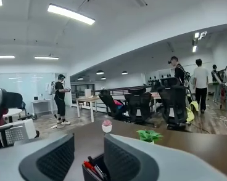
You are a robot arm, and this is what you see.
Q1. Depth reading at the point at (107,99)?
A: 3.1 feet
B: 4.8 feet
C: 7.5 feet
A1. C

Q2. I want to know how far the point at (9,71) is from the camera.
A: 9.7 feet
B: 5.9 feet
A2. A

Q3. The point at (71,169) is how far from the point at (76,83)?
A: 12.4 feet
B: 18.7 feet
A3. B

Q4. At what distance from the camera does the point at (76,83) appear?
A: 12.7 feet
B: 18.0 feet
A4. B

